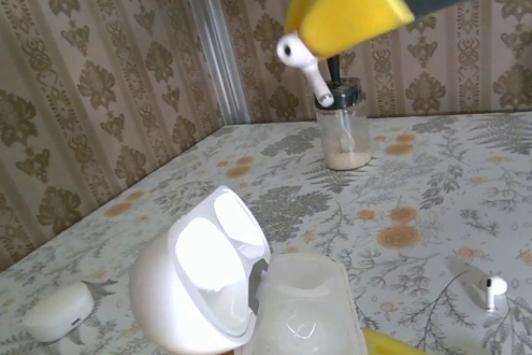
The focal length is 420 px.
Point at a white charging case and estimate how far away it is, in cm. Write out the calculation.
Pixel: (63, 310)
Edges: (48, 296), (71, 330)
Size in the image = √((71 - 48)² + (330 - 296)²) = 41 px
Actual size ≈ 3.9 cm
Distance = focal length · actual size / size in the image = 420 · 3.9 / 41 = 40.0 cm
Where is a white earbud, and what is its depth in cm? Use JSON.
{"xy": [292, 52], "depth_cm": 16.8}
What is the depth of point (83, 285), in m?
0.40
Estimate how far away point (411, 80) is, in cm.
72.2
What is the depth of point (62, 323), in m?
0.37
